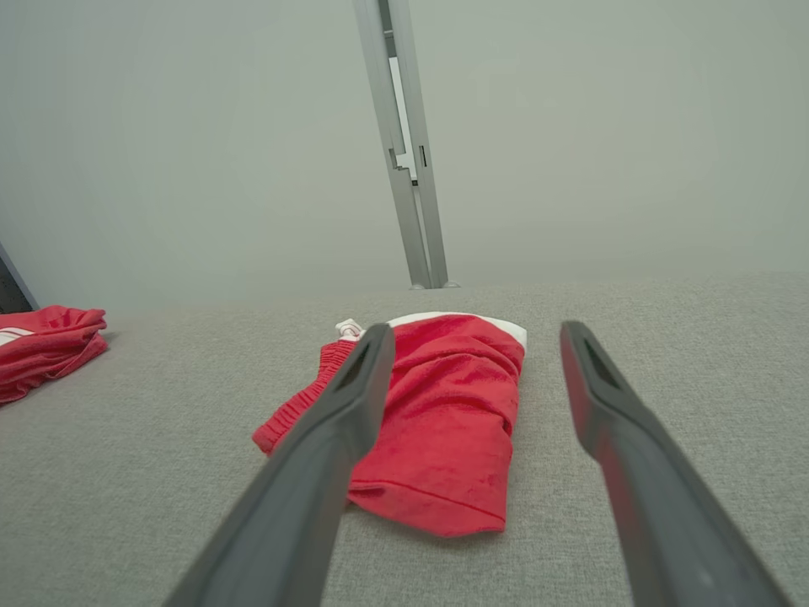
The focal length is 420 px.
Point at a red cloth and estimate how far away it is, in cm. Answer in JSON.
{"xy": [430, 475], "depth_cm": 21.8}
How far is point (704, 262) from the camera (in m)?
0.75
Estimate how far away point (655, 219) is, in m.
0.73
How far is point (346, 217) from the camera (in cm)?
79.6
